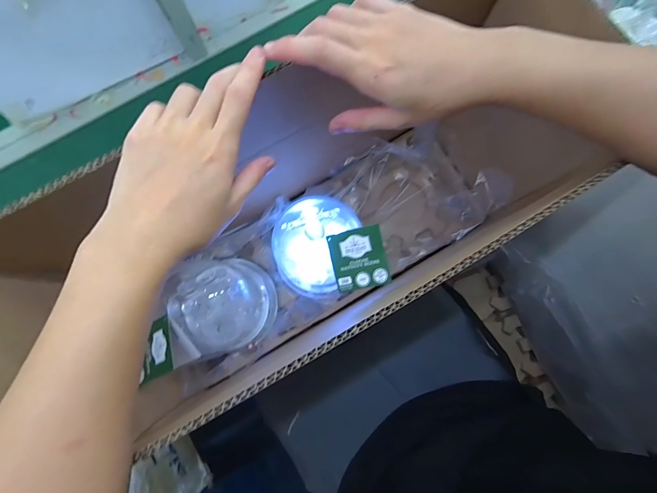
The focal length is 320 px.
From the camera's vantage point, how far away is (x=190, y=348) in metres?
0.377

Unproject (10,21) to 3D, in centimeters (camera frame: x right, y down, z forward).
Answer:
(-52.5, -37.0, 52.0)

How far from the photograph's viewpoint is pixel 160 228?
0.199 m

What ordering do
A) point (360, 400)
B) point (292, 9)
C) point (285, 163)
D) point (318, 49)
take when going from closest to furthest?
point (318, 49), point (285, 163), point (360, 400), point (292, 9)

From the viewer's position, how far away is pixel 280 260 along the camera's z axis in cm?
51.9

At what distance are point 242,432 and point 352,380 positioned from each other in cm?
79.4

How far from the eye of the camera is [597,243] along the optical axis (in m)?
0.597

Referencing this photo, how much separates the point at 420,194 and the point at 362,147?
157 mm

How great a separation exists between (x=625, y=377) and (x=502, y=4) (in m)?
0.733

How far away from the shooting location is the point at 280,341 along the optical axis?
519mm

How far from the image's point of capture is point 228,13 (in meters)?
0.693

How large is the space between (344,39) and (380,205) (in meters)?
0.385

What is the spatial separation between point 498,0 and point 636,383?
2.433ft

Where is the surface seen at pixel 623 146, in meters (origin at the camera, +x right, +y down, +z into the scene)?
(0.210, -0.071, 0.226)

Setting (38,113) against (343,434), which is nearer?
(343,434)

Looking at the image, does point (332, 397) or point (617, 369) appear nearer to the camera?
point (332, 397)

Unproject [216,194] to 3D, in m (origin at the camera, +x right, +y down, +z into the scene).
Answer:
(-0.078, -0.036, 0.221)

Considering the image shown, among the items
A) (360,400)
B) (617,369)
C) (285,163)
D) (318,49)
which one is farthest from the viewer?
(617,369)

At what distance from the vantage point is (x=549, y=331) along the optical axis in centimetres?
74.5

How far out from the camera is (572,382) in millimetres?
731

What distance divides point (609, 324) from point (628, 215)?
24.7 cm

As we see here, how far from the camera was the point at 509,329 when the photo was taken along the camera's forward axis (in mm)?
832

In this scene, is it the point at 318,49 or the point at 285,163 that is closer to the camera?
the point at 318,49
